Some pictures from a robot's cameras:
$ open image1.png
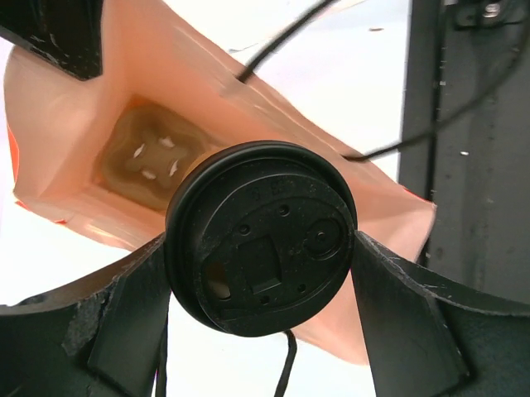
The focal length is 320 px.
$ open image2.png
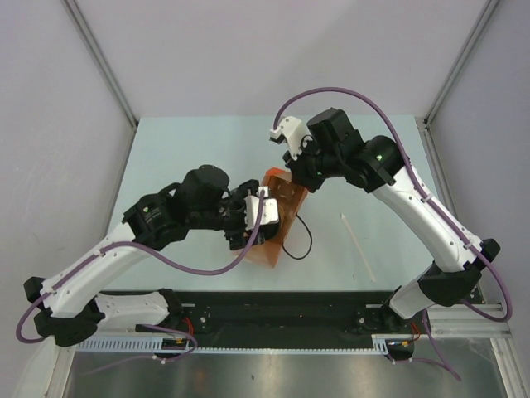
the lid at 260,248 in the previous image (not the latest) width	7.8 cm
